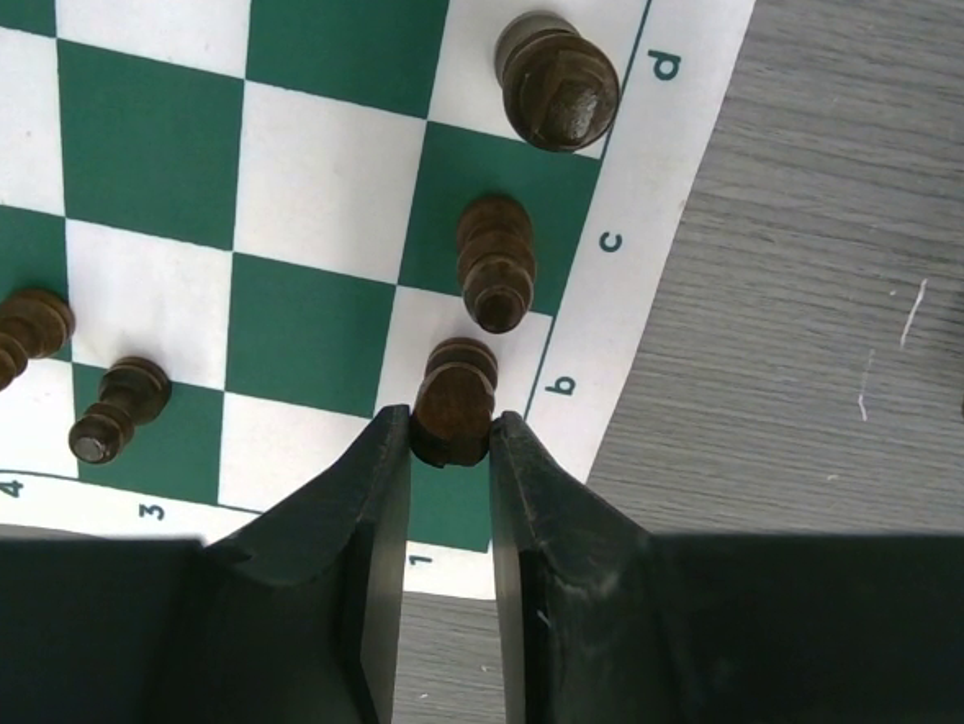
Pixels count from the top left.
[request] In order to align with the green-and-white checked board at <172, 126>, should the arm translate left or right?
Options: left | right
[reply] left
[request] how far do I still have to push forward to be even with the small dark brown pawn at <33, 318>
(Unit: metres)
[reply] 0.021 meters
[request] Whether the small dark brown pawn at <33, 318> is to the gripper's right.
Options: Yes | No
[reply] No
[request] How far does the hand need to go straight ahead to be even with the green-and-white checked board?
Options: 0.044 meters | 0.080 meters
[reply] 0.044 meters
